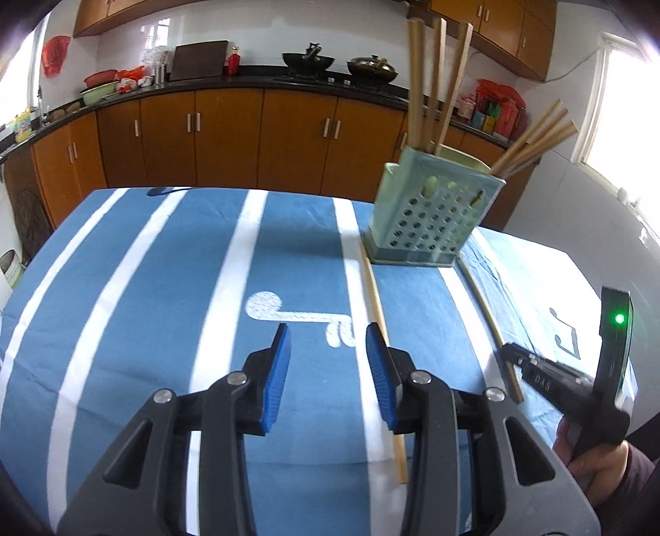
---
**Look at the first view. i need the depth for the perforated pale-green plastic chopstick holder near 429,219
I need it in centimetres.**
26.4 centimetres

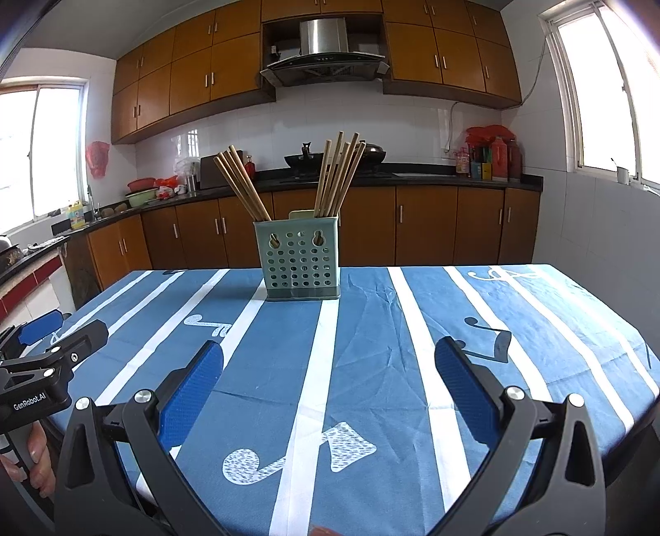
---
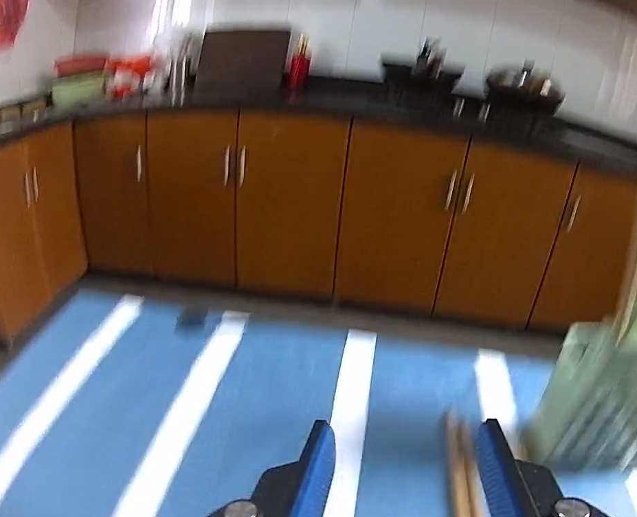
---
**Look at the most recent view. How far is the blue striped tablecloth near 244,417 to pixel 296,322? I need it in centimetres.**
122.4 centimetres

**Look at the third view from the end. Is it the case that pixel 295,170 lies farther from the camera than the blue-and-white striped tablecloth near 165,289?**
yep

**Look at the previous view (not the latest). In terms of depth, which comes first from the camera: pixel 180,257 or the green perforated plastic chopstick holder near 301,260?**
the green perforated plastic chopstick holder near 301,260

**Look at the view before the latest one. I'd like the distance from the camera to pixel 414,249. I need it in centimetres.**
161.5 centimetres

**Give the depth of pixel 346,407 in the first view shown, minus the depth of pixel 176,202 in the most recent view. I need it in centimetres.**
-138.7 centimetres

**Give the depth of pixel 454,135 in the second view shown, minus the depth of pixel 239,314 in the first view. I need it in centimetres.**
157.8 centimetres

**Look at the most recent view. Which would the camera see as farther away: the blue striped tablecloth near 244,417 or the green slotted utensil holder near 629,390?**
the blue striped tablecloth

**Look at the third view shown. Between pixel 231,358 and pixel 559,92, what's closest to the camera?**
pixel 231,358

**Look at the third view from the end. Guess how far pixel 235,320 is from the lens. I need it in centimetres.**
21.0 centimetres

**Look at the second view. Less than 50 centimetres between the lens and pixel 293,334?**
yep

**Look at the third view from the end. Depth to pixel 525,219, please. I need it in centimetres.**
151.3 centimetres

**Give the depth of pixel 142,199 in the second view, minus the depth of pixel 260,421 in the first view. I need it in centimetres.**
177.8 centimetres

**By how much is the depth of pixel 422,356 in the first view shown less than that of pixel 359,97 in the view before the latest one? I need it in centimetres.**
153.6 centimetres

